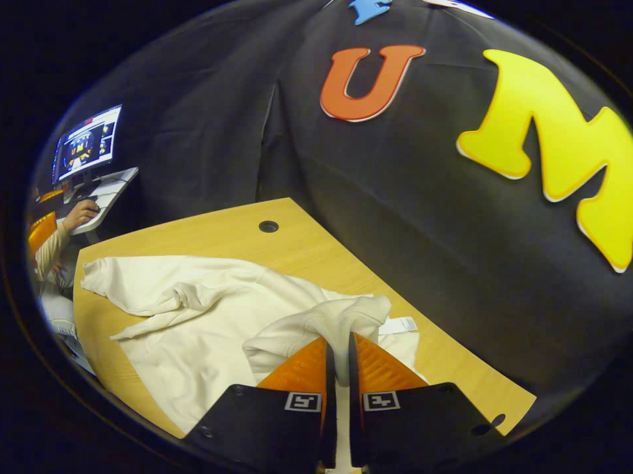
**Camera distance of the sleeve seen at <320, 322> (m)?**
Around 0.144 m.

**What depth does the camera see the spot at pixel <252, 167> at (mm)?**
Around 830 mm.

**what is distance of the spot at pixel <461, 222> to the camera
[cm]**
Around 28.2 cm.

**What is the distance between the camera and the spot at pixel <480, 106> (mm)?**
Around 188 mm.

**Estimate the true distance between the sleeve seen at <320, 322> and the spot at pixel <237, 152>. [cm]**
Around 86.0 cm.

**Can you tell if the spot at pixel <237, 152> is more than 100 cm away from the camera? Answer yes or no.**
No.

